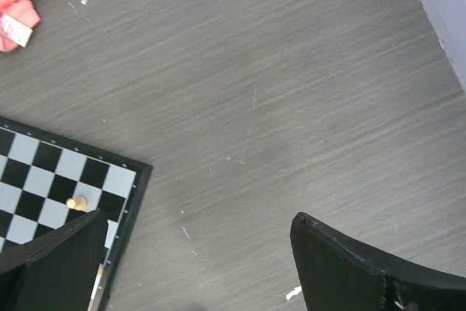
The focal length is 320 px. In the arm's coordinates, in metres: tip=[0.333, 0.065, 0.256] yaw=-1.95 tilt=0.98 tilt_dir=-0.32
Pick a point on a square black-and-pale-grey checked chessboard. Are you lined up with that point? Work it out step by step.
Square black-and-pale-grey checked chessboard: pixel (37, 168)
Spot straight below the gripper: (213, 215)
Error right in the image ≈ -0.216 m
Error up in the image ≈ 0.056 m
Image right, in the arm's axes = (cos(yaw), sin(yaw)) = (cos(-1.95), sin(-1.95)) = (-0.370, -0.929)
Image up, in the arm's axes = (-sin(yaw), cos(yaw)) = (0.929, -0.370)
Move = error right × image right + error up × image up = -0.216 × (-0.370, -0.929) + 0.056 × (0.929, -0.370) = (0.132, 0.180) m
New position = tip + move = (0.333, 0.065) + (0.132, 0.180) = (0.465, 0.245) m
Length of the move = √(0.132² + 0.180²) = 0.223 m
Lined up (within 0.02 m)? 0.223 ≥ 0.02, so no
